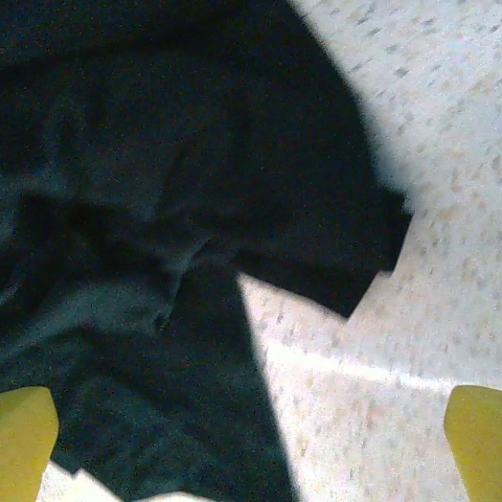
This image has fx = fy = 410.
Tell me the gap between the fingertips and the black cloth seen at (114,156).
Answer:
Approx. 96 millimeters.
